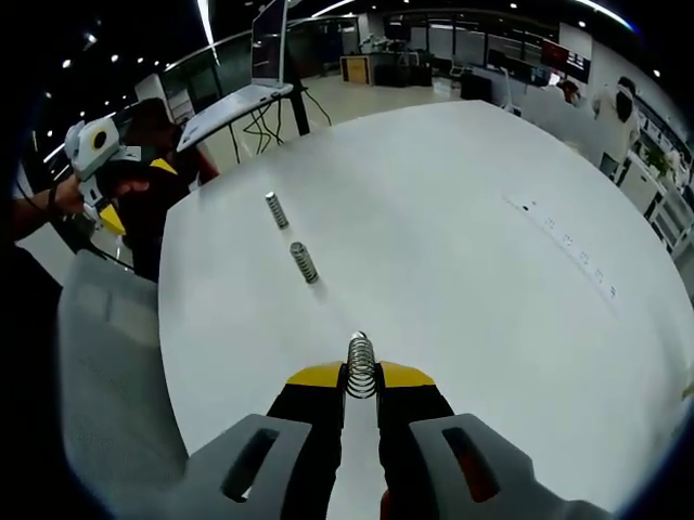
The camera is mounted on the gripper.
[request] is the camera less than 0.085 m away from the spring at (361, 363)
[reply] no
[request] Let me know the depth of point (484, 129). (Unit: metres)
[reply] 0.485
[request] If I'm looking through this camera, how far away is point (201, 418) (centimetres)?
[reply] 16.6
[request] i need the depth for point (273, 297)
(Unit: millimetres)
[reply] 249
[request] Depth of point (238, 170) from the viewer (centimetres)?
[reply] 45.1
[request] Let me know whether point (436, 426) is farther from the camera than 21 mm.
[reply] yes
